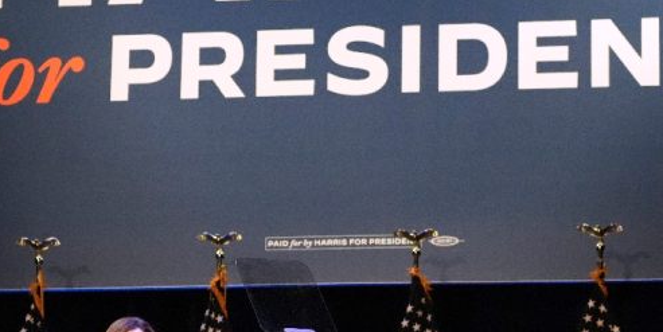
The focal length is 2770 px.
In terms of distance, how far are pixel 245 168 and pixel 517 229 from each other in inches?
53.3

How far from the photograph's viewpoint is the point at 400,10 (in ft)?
42.1

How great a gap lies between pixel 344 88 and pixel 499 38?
0.75 m

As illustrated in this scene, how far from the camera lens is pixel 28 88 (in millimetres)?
13260

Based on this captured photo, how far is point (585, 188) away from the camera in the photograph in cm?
1216

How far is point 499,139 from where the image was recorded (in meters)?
12.4

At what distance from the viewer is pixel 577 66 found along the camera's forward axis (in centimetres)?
1244

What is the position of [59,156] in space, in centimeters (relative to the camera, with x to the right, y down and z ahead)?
(-128, -4, 1305)

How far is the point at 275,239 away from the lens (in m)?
12.5

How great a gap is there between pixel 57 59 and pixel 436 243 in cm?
221

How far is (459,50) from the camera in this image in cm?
1266

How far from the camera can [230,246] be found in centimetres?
1256

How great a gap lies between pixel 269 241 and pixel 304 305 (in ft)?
2.52

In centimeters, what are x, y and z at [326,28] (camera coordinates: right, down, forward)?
(-3, -64, 1294)

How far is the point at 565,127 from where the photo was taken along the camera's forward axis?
1234 cm

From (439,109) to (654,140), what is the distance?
3.39 feet

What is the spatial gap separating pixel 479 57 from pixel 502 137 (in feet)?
1.43

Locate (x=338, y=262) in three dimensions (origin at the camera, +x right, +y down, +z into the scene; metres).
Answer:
(0.03, 0.43, 12.34)
